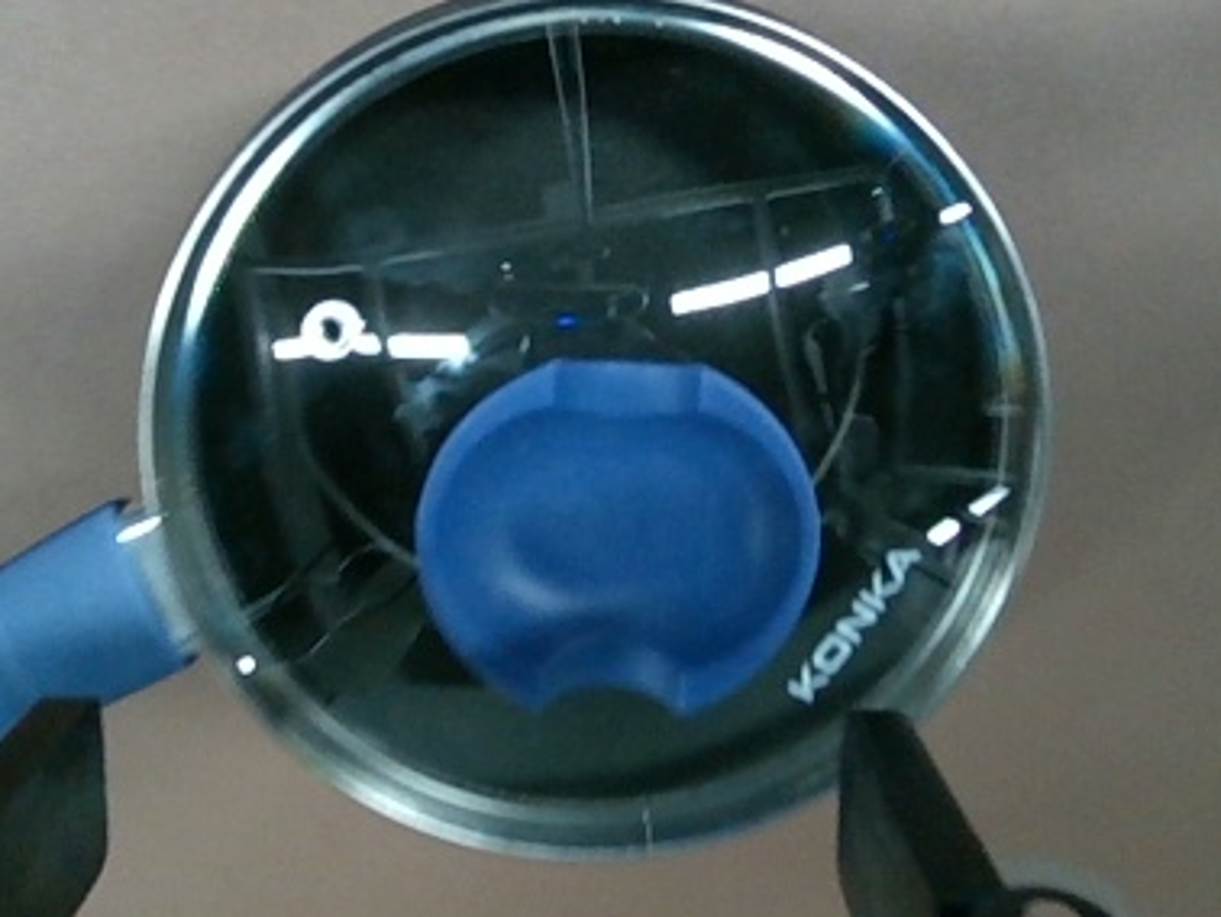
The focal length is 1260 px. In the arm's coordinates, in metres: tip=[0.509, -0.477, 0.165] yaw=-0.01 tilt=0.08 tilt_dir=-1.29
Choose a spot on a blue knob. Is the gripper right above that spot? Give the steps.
Blue knob: pixel (615, 544)
Where the gripper would land: (482, 677)
Offset right in the image ≈ 0.021 m
Offset up in the image ≈ 0.020 m
Image right, in the arm's axes = (cos(yaw), sin(yaw)) = (cos(-0.01), sin(-0.01)) = (1.000, -0.010)
Image up, in the arm's axes = (-sin(yaw), cos(yaw)) = (0.010, 1.000)
Move = offset right × image right + offset up × image up = 0.021 × (1.000, -0.010) + 0.020 × (0.010, 1.000) = (0.021, 0.020) m
Target = tip + move = (0.509, -0.477) + (0.021, 0.020) = (0.530, -0.457) m
Length of the move = √(0.021² + 0.020²) = 0.029 m
Lined up (within 0.02 m)? 0.029 ≥ 0.02, so no
